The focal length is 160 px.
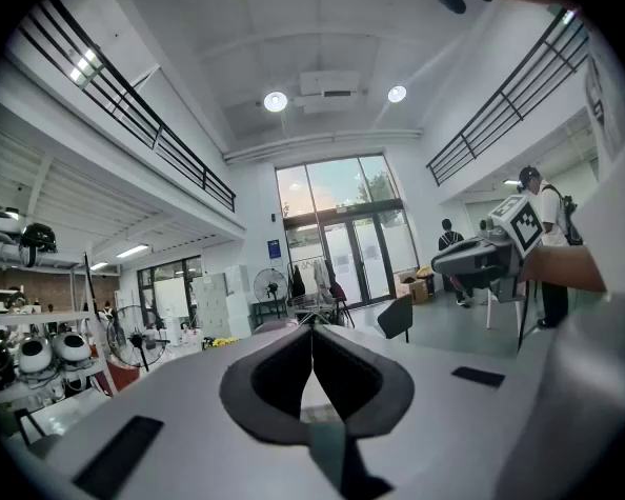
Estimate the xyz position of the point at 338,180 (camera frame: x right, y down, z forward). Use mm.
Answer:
(775, -2084, 4500)

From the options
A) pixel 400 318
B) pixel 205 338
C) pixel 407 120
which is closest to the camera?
pixel 400 318

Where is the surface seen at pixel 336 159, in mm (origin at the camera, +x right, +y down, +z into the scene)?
(757, -2876, 4609)

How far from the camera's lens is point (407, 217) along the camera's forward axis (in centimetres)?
428.0

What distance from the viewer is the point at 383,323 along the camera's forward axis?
1.369 metres

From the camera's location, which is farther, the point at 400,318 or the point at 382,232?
the point at 382,232

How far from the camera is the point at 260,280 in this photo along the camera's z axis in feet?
12.342

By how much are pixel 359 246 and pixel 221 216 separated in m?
3.438

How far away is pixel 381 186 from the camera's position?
177.74 inches

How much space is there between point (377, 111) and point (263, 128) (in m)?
3.511

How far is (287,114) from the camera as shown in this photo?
3584mm

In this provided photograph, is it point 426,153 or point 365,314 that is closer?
point 365,314

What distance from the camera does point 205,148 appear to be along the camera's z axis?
117.80 inches

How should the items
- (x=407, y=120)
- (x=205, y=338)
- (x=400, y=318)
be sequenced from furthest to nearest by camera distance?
1. (x=407, y=120)
2. (x=205, y=338)
3. (x=400, y=318)

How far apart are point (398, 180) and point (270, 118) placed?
13.848 feet

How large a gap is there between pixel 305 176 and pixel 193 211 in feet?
10.978

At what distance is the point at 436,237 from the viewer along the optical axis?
3.970 metres

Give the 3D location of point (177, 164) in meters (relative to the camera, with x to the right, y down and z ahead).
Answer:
(-2.281, -1.441, 1.991)

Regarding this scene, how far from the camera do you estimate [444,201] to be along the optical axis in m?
4.023

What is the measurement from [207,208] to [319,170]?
11.185 feet

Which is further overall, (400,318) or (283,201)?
(283,201)

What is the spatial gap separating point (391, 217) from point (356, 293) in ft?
7.984

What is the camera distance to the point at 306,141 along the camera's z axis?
4038 mm
